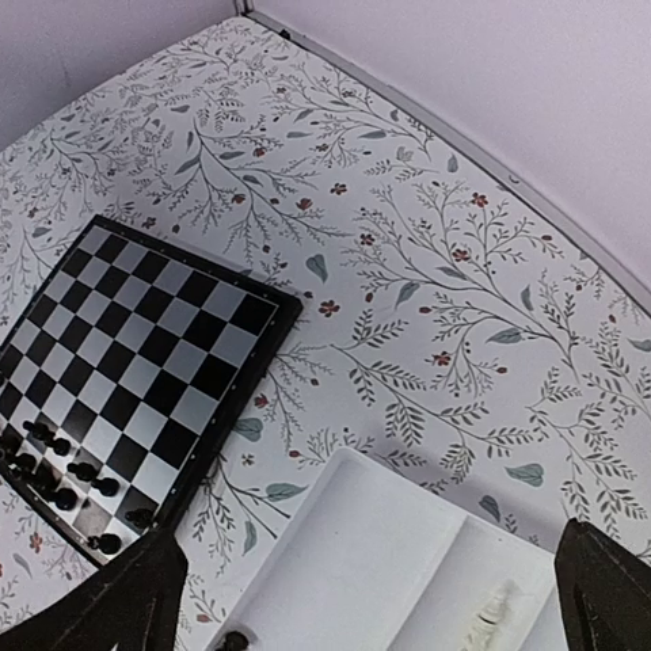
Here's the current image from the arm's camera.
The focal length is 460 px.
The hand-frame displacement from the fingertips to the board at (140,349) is 19.5 cm left, 9.5 cm down and 27.0 cm forward.
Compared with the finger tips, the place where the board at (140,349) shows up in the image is higher.
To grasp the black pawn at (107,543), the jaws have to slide left.
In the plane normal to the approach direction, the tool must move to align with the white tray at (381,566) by 1.4 cm right and 20.2 cm down.
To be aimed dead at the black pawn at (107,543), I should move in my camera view down.
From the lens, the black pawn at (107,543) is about 29.7 cm away.
